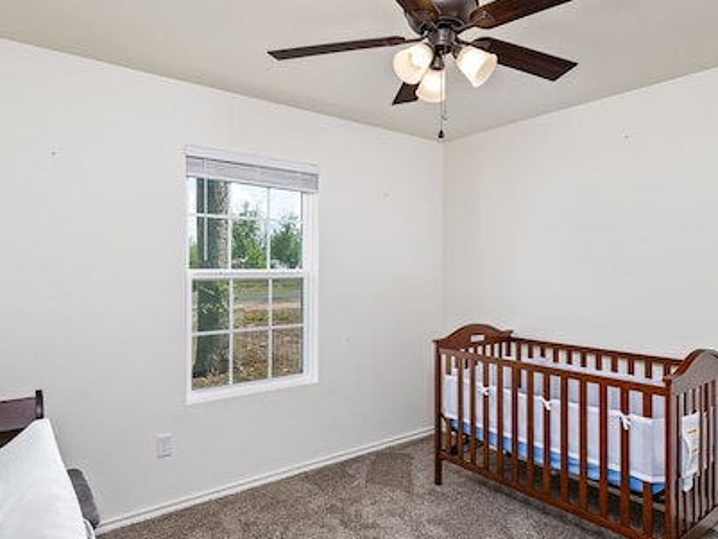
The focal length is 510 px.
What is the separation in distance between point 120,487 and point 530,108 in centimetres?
302

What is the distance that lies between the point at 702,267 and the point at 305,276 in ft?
7.14

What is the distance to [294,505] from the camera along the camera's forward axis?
8.80ft

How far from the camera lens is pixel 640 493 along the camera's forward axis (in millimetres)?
2143

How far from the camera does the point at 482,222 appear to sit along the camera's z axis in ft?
11.6

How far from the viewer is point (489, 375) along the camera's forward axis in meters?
2.69

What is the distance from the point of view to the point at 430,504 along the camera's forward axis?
267 centimetres

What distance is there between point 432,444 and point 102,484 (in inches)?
80.8

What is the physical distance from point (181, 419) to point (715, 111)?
308cm

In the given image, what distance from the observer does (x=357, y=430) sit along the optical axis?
338 cm

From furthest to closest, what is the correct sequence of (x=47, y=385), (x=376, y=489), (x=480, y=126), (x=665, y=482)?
(x=480, y=126), (x=376, y=489), (x=47, y=385), (x=665, y=482)

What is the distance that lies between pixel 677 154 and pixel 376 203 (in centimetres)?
178

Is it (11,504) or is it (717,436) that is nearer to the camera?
(11,504)

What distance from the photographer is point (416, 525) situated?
2450 mm

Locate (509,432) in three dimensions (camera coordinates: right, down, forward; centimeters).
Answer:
(78, 84, 258)

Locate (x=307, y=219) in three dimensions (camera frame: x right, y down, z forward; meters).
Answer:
(-0.32, -0.32, 3.22)

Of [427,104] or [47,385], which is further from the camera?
[427,104]

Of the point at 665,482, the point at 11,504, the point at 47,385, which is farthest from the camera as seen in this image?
the point at 47,385

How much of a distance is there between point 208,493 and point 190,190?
5.37 feet

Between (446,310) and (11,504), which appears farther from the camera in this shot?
(446,310)

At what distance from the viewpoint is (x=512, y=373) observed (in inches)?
101

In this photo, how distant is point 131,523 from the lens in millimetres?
2534

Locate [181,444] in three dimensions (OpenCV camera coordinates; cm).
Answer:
(-93, 92, 270)
